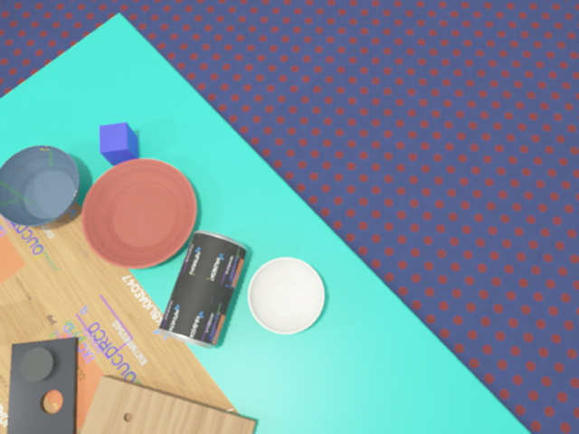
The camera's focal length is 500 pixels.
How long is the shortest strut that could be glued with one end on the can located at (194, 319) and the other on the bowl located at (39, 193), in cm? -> 15.3
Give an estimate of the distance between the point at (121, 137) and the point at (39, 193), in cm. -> 13.4
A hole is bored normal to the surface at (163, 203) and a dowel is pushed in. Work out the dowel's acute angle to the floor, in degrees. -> 90
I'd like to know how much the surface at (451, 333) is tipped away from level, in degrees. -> 0
